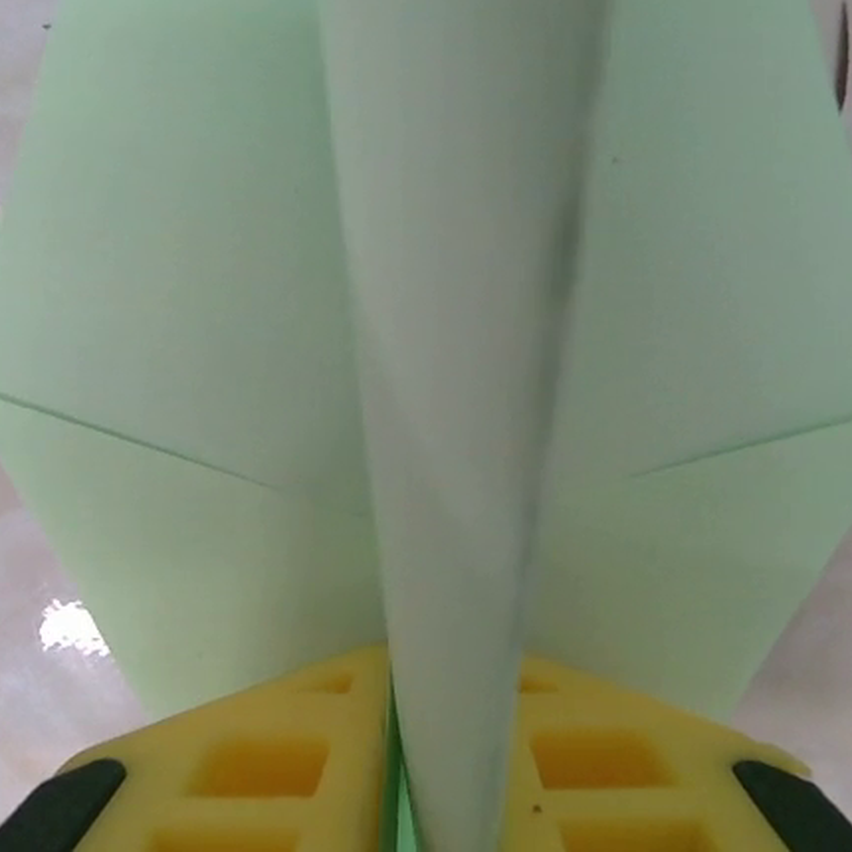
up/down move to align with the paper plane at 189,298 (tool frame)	4.4 centimetres up
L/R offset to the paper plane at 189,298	2.6 centimetres left
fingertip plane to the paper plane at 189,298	1.1 centimetres
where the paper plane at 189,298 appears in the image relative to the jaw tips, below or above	above
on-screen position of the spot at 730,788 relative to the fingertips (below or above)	below
